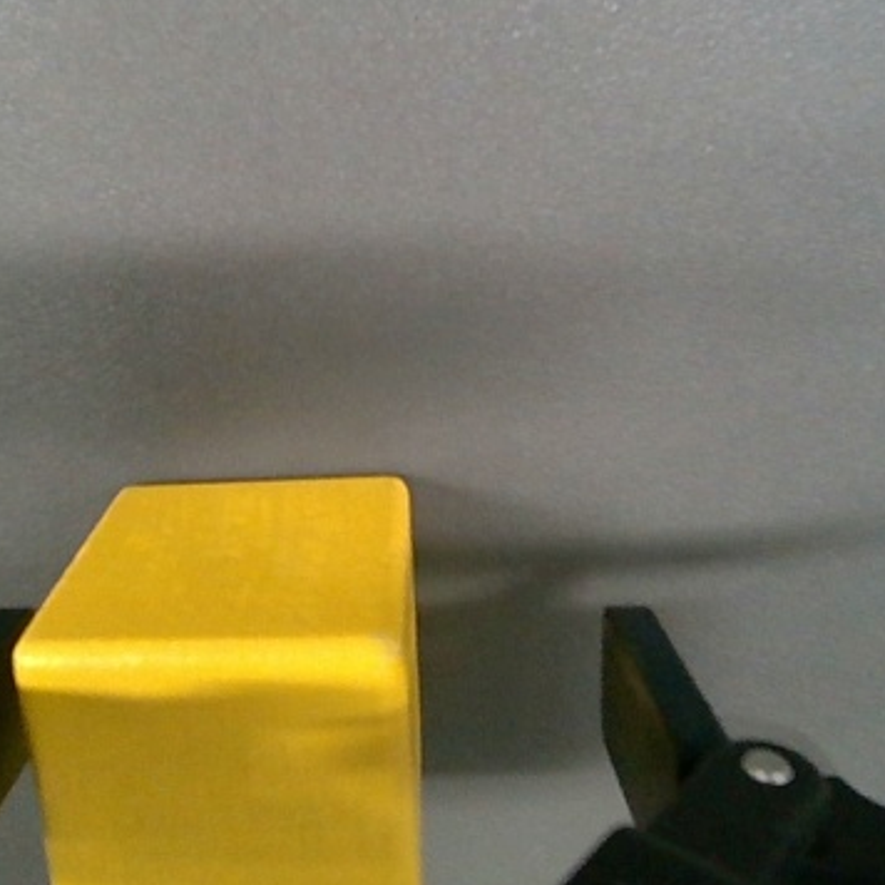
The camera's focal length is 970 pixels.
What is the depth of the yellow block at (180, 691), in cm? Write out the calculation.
Actual size ~ 4.5 cm
Edges: (24, 697), (416, 684)
Size in the image = sqrt((416 - 24)**2 + (697 - 684)**2) = 392 px
Depth = focal length * actual size / size in the image = 970 * 4.5 / 392 = 11.1 cm
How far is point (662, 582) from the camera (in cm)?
16.4
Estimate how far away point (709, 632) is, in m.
0.165
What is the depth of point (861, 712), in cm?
16.8
